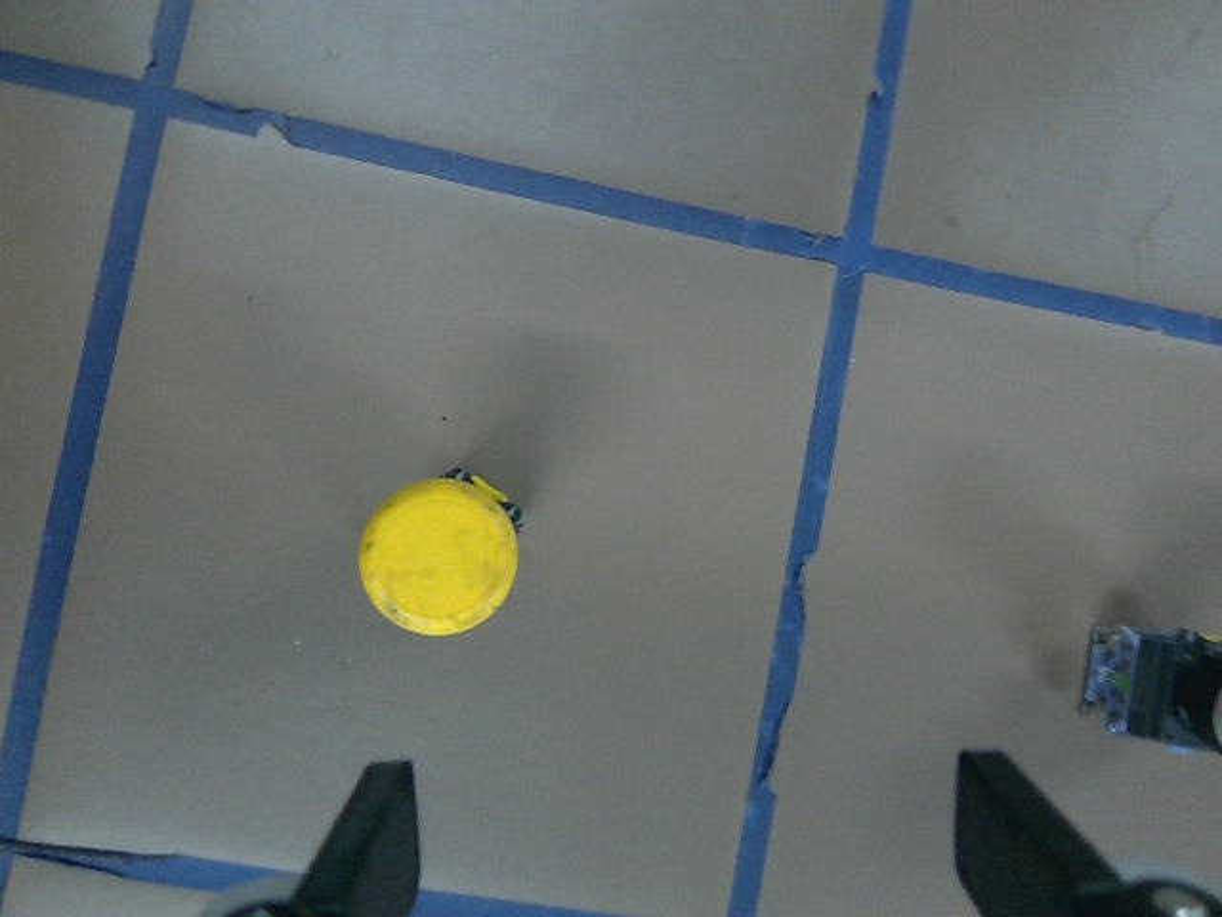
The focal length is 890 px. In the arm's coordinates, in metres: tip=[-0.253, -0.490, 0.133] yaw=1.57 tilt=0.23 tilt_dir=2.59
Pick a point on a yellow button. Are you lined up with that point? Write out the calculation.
Yellow button: at (440, 545)
Spot straight below the gripper: (603, 667)
Gap right in the image: about -0.047 m
Gap up in the image: about 0.043 m
Image right, in the arm's axes = (cos(yaw), sin(yaw)) = (cos(1.57), sin(1.57)) = (0.001, 1.000)
Image up, in the arm's axes = (-sin(yaw), cos(yaw)) = (-1.000, 0.001)
Move = gap right * image right + gap up * image up = -0.047 * (0.001, 1.000) + 0.043 * (-1.000, 0.001) = (-0.043, -0.047) m
Target = tip + move = (-0.253, -0.490) + (-0.043, -0.047) = (-0.296, -0.537) m
Length of the move = sqrt((-0.043)^2 + (-0.047)^2) = 0.064 m
Lined up (within 0.02 m)? 0.064 >= 0.02, so no
